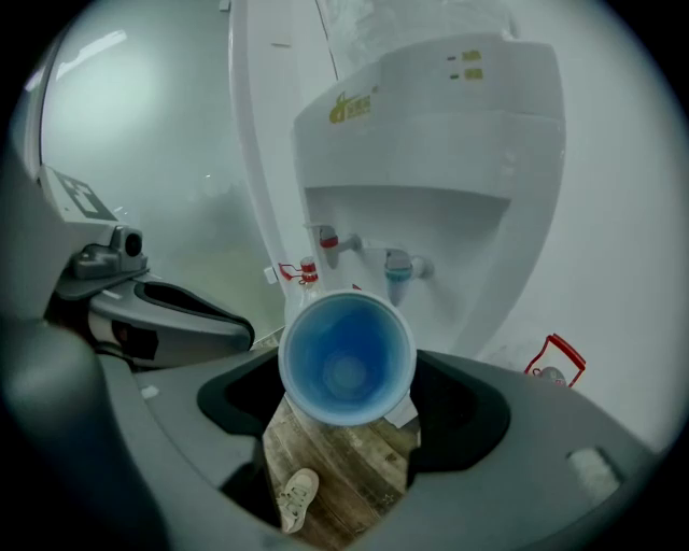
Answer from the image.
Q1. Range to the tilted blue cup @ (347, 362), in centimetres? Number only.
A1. 10.0

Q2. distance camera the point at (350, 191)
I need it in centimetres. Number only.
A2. 16.9

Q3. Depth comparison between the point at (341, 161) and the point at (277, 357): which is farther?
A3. point at (341, 161)

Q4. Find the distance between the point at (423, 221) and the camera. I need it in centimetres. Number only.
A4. 12.5

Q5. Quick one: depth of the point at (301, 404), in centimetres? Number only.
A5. 6.1

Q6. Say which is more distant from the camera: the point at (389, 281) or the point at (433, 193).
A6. point at (389, 281)

